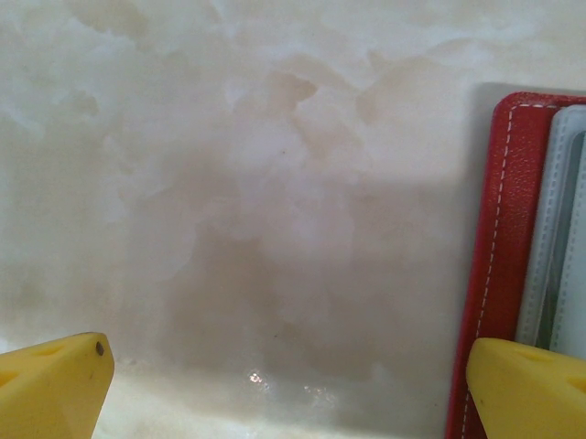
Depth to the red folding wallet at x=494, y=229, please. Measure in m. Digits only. 0.094
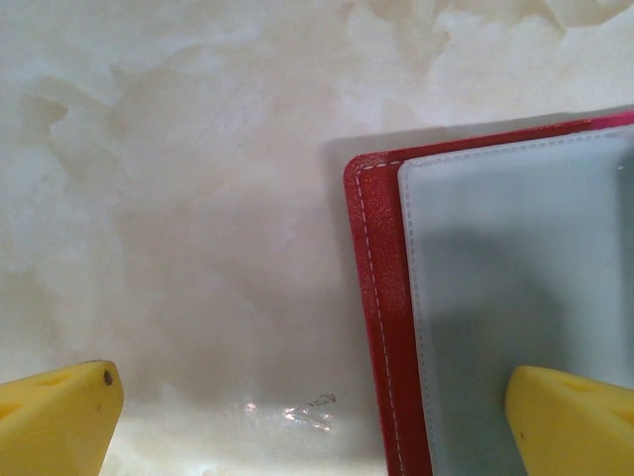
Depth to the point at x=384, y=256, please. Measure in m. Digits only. 0.098
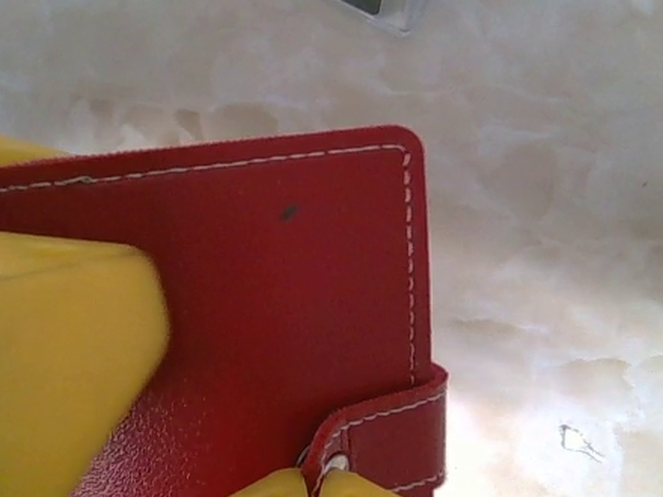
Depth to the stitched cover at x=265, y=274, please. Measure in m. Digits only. 0.089
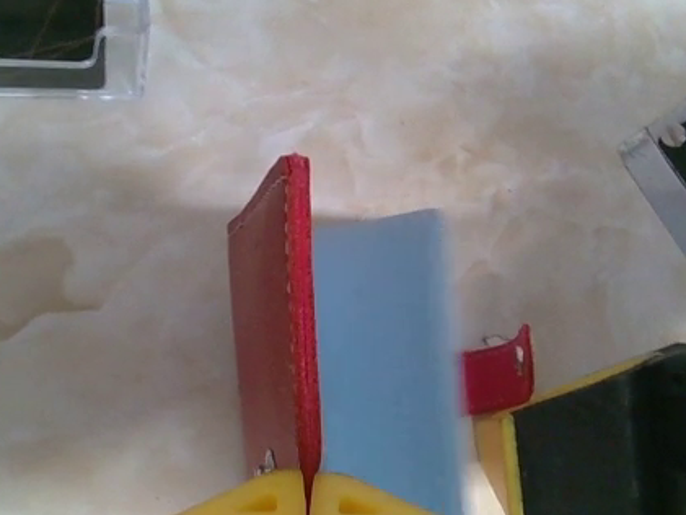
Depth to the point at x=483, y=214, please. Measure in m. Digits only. 0.242
